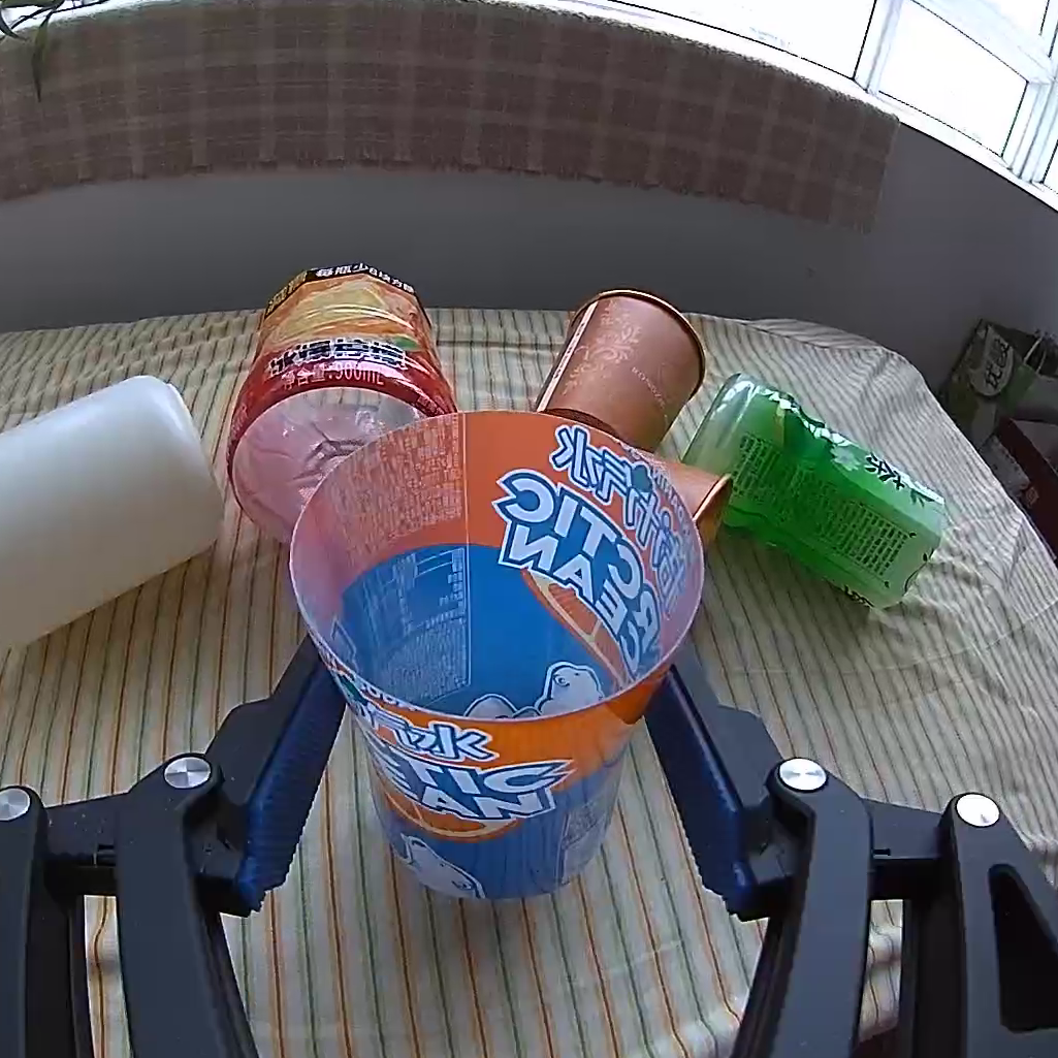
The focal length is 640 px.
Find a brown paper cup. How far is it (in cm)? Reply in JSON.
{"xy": [628, 369], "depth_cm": 26.5}
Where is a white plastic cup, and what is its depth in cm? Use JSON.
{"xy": [60, 513], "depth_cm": 17.0}
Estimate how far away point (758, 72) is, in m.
0.393
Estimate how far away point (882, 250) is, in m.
0.528
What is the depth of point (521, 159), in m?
0.425
